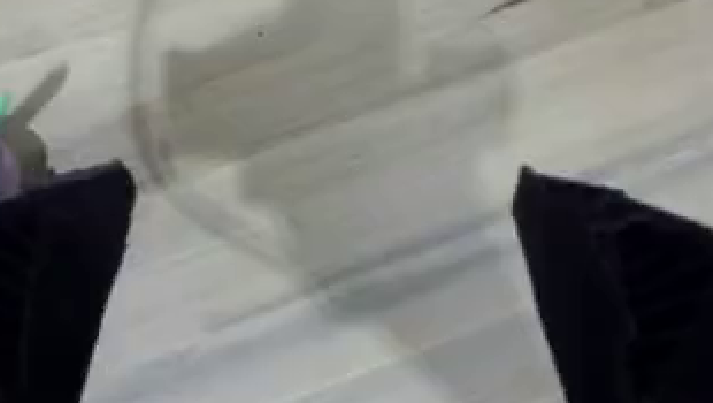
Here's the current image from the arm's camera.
farther from camera (the spot at (x=661, y=157) vs the spot at (x=67, y=54))	spot at (x=661, y=157)
the spot at (x=543, y=3) z distance from camera (inches)	19.3
the spot at (x=293, y=330) observed depth (inches)	19.5
camera-to-spot at (x=162, y=51) distance (inches)	18.0
sensor-to-spot at (x=369, y=132) distance (inches)	19.1
the spot at (x=424, y=231) range from camera (inches)	19.7
straight-line distance the spot at (x=67, y=54) to the spot at (x=424, y=231) (inches)	8.9
Euclidean the spot at (x=543, y=3)–the spot at (x=162, y=51) (inches)	8.7
